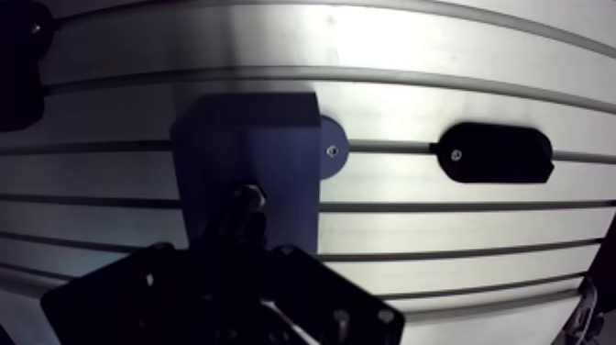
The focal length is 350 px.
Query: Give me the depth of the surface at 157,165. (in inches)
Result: 10
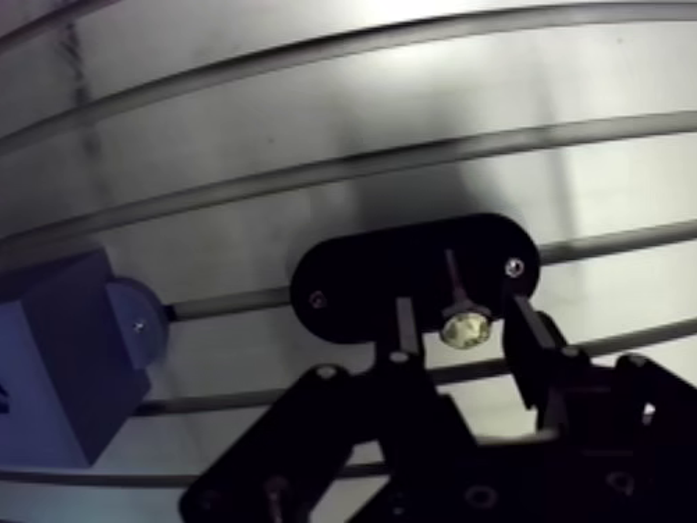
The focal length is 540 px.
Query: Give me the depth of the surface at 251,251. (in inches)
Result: 9
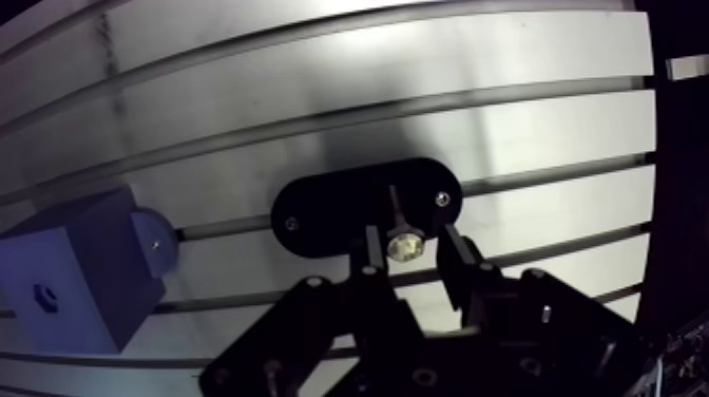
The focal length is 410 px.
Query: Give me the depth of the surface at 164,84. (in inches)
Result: 8
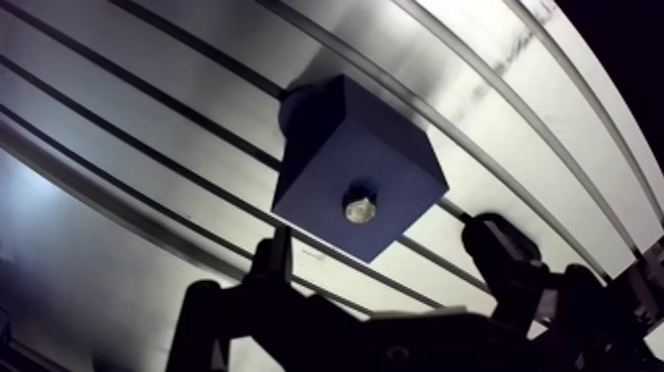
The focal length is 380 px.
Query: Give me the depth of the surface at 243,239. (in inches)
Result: 13
